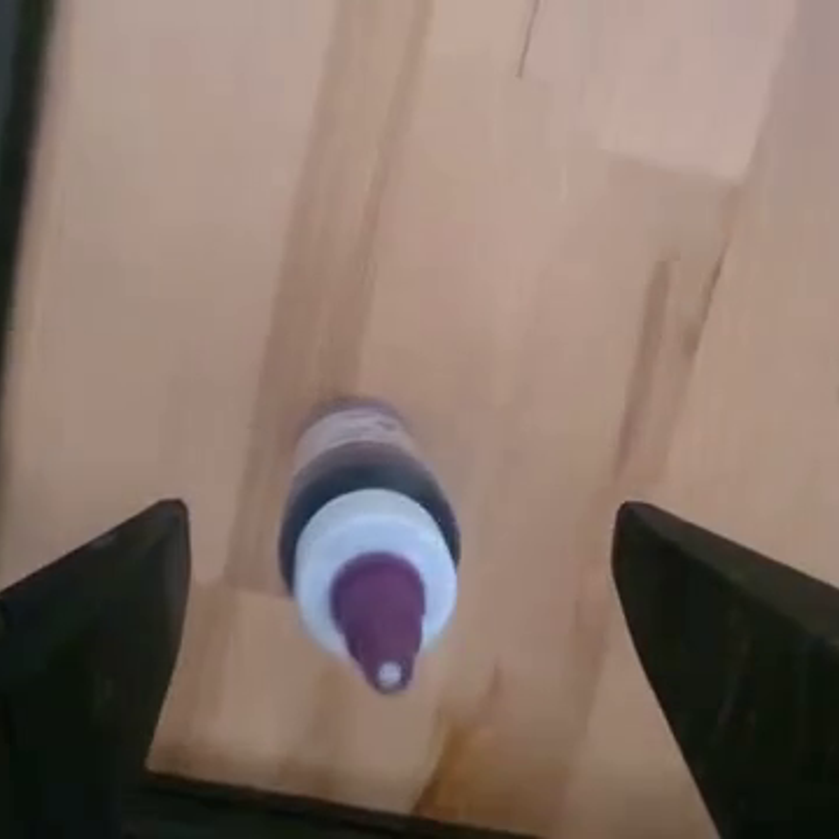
Tell me the distance from the viewpoint to the small bottle at (369, 544). Tell me briefly.
Approximately 4.7 in.
